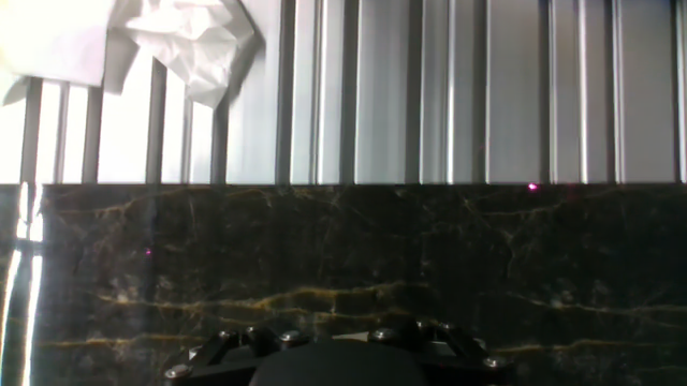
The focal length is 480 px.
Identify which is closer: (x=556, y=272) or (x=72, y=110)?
(x=556, y=272)

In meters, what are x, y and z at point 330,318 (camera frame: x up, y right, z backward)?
(-0.078, -0.010, -0.291)

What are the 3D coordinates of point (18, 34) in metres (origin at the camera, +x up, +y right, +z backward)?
(0.097, -0.208, -0.307)

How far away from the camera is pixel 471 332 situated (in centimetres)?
28.6

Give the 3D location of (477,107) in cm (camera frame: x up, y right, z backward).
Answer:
(5.0, 8.1, -30.0)

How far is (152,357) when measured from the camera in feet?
0.963

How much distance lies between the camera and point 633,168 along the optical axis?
0.293m

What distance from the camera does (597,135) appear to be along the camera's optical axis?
29.6 centimetres

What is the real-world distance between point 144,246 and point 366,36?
0.190m

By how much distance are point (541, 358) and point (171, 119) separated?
267 mm

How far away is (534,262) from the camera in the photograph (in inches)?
11.39

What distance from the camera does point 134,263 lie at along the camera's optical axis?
29.9cm

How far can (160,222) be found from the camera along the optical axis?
30.1 centimetres

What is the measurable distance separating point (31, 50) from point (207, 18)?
0.381 ft

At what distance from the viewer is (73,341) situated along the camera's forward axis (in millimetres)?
296

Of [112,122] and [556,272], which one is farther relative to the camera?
[112,122]

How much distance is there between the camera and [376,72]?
30.5 centimetres

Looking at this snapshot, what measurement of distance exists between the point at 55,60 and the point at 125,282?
0.480 ft

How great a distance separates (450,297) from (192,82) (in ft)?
0.674

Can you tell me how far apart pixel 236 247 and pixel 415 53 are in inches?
6.48
